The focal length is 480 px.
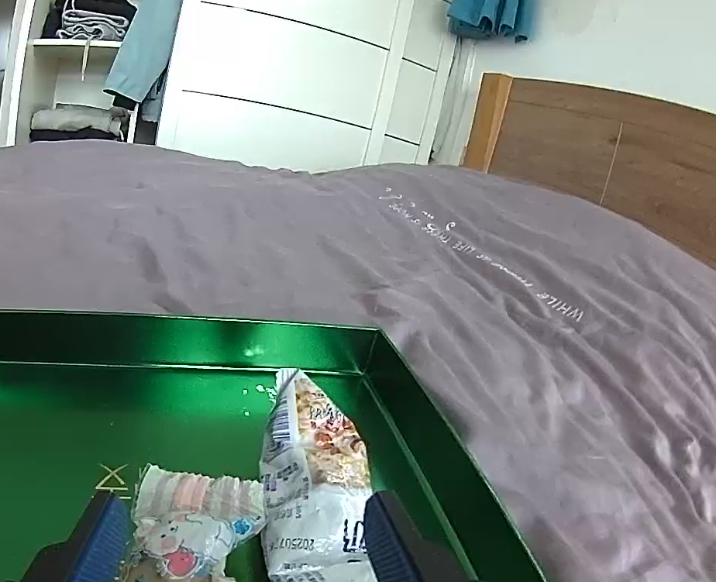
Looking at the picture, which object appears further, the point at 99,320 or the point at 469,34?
the point at 469,34

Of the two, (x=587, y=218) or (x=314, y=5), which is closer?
(x=587, y=218)

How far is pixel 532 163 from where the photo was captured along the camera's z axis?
1.25 metres

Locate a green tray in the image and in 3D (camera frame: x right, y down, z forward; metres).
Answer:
(103, 399), at (-0.122, 0.051, 0.202)

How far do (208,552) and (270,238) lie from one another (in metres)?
0.38

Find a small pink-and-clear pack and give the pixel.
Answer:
(180, 545)

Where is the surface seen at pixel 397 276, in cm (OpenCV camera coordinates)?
(3.7, -1.4, 45.2)

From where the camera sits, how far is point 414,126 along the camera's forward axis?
1.67 metres

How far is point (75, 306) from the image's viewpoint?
10.08 inches

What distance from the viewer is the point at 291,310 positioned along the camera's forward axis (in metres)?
0.32

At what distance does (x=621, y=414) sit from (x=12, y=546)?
40.3cm

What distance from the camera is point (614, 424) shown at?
12.81 inches

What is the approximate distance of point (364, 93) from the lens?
4.975 feet

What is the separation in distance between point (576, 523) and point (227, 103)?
1.42m

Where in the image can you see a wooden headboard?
[684, 183]

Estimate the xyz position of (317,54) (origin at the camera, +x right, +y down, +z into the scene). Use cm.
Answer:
(-8.8, -76.2, 139.9)

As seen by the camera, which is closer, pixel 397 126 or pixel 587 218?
pixel 587 218

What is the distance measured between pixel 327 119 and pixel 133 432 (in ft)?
4.77

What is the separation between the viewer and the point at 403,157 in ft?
5.57

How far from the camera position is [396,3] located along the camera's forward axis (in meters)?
1.43

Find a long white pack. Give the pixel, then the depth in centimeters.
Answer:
[321, 539], 14.2 centimeters
